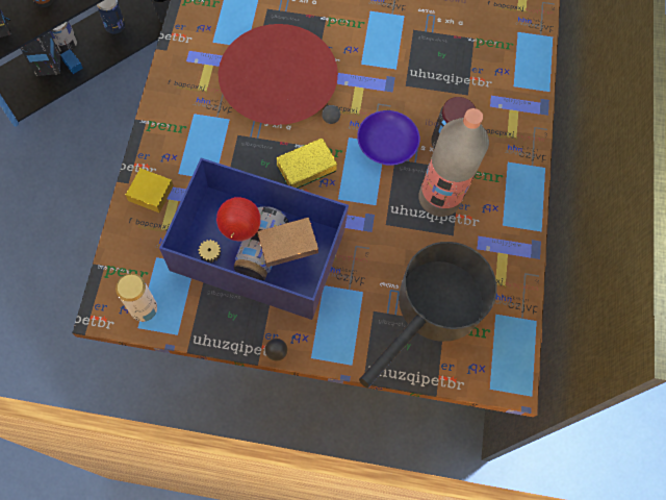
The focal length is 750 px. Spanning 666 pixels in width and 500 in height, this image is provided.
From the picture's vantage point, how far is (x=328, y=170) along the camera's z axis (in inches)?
60.68

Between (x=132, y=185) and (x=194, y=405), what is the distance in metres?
0.719

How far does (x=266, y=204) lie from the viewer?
1.519 metres

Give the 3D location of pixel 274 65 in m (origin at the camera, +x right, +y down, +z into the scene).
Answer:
(-0.130, -0.410, 1.654)

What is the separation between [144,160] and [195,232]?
202 mm

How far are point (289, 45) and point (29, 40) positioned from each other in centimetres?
83.7

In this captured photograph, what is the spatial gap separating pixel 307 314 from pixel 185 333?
0.237 meters

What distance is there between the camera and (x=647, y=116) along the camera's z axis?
1212 millimetres

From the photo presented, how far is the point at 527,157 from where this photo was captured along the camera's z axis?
5.253ft

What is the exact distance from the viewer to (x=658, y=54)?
123.2cm

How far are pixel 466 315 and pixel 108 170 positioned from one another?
1.252 meters

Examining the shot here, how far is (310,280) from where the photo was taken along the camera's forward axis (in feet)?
4.828

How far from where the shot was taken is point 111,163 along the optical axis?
2224 mm

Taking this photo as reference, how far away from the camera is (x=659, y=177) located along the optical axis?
1148 mm

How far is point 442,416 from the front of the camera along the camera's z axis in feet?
6.545

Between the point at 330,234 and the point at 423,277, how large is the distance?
7.97 inches

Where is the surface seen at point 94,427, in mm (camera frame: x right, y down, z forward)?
(-273, 203, 843)

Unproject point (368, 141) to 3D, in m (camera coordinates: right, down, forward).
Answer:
(0.076, -0.230, 1.592)
